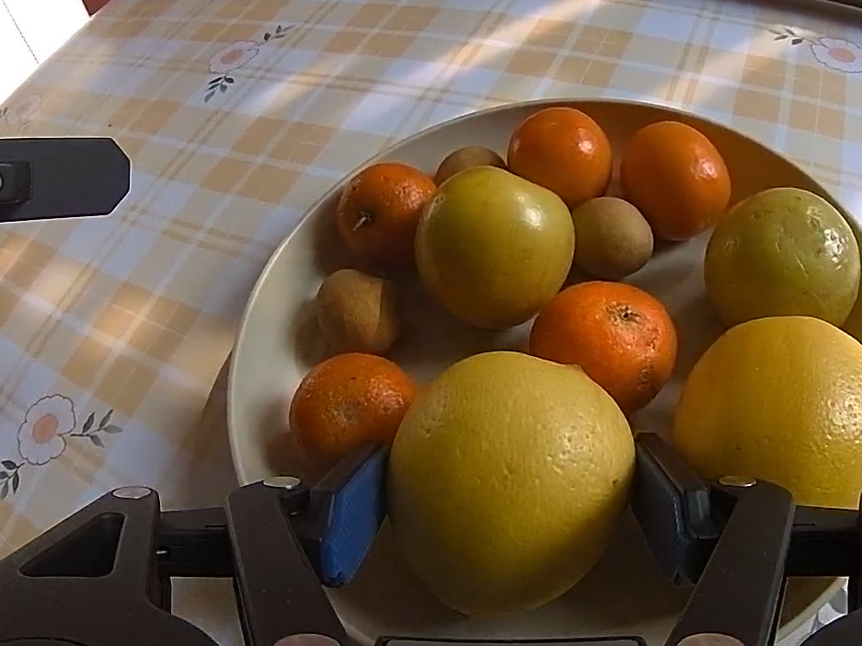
distance from camera to the cream plate in m? Digits only. 0.142
Estimate the green-yellow fruit at <513, 457>'s real width, not how big it looks in the image. In m, please. Digits only. 0.042
